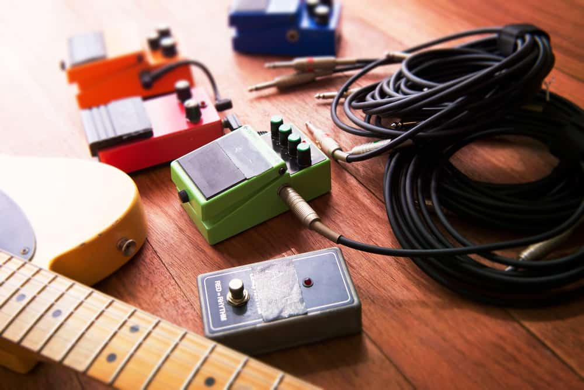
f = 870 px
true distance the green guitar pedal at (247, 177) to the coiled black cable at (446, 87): 18.1cm.
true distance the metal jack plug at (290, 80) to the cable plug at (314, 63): 3.0cm.
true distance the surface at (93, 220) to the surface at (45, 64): 34.3cm.
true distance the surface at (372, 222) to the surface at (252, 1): 32.0cm.
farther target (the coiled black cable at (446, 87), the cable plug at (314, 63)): The cable plug.
